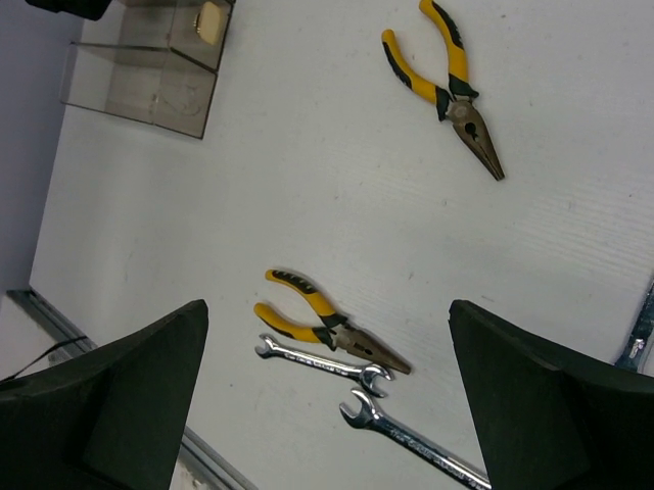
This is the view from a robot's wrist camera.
[request] right shift needed to reach the silver open-end wrench @ (364, 375)?
[reply] yep
[request] How much further along its pointing direction must the tool tip go to reach the level of the yellow-handled pliers @ (455, 107), in inches?
[reply] 8.0
[request] pointing line of jaws within 2 inches of the handle @ (436, 96)
[reply] nope
[request] Where does the yellow-handled pliers @ (455, 107) sit laterally compared with the fingertips, in inches? Count left as positive.
[reply] -3.9
[request] Along the approach direction, how far is the handle @ (436, 96) past the fingertips, in inches?
[reply] 8.6
